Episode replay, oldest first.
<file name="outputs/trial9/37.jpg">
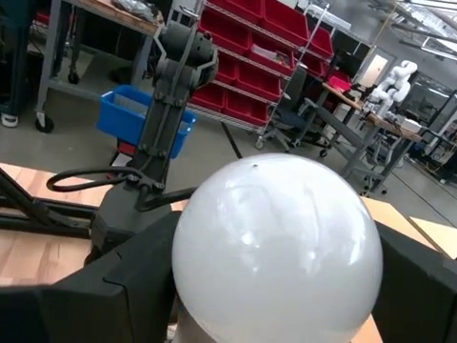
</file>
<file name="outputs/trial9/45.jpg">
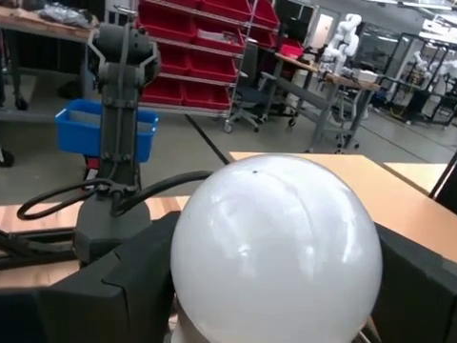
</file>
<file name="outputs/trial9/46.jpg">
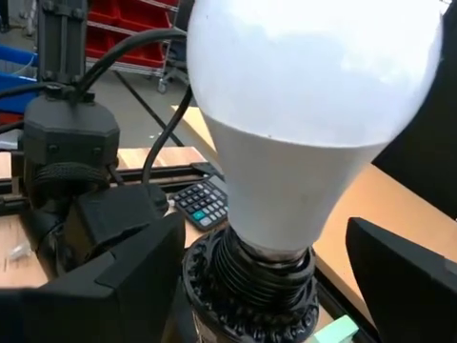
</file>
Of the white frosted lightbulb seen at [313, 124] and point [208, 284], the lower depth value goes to the white frosted lightbulb seen at [313, 124].
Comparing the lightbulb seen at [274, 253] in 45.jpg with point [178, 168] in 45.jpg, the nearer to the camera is the lightbulb seen at [274, 253] in 45.jpg.
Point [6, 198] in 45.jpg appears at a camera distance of one thousand six hundred eighty-seven millimetres.
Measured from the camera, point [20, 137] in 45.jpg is two thousand one hundred ninety-nine millimetres away.
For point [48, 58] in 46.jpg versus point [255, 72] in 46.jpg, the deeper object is point [48, 58] in 46.jpg.
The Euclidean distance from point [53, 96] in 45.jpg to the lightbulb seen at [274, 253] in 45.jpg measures two thousand five hundred seventy-five millimetres.
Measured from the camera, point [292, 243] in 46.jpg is eighty-eight millimetres away.
